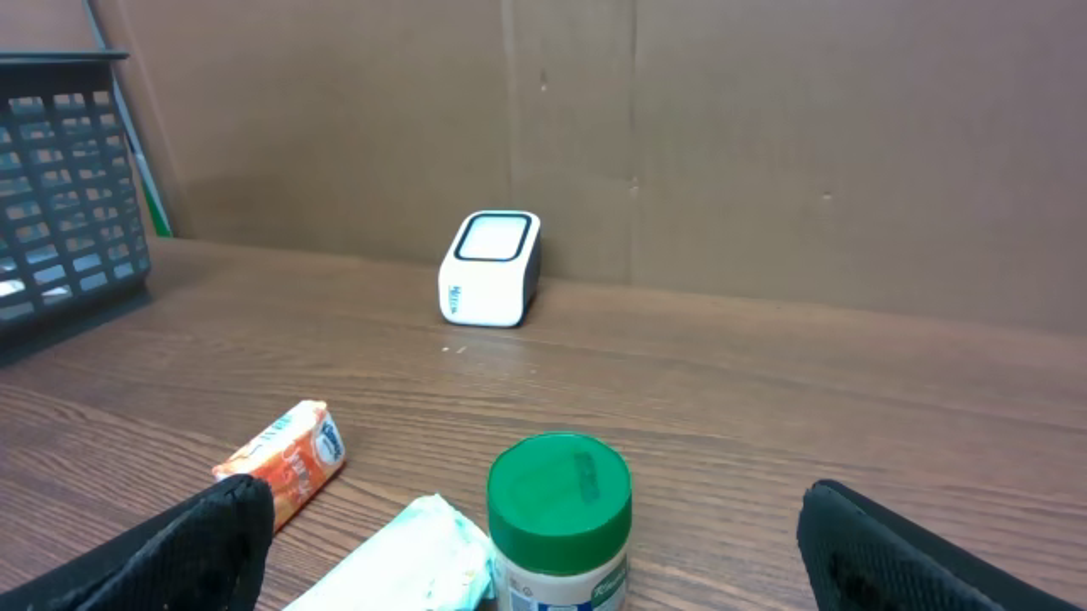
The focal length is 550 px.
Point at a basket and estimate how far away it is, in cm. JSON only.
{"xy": [73, 243], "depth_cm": 57.5}
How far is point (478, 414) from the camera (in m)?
0.43
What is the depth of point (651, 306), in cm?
59.6
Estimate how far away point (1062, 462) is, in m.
0.35
